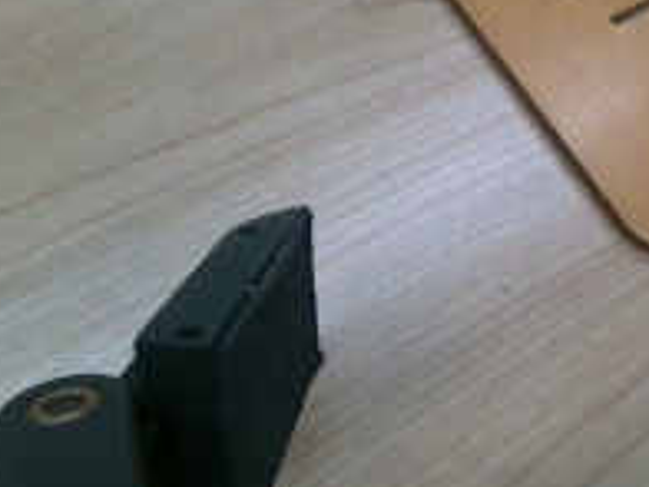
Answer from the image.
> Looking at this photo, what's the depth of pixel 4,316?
13.6 centimeters.
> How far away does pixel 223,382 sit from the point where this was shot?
7.4 centimeters.
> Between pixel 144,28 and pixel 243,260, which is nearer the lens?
Pixel 243,260.
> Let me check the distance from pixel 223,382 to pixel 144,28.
10.4 centimeters.
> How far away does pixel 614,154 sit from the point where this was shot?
14.3 centimeters.
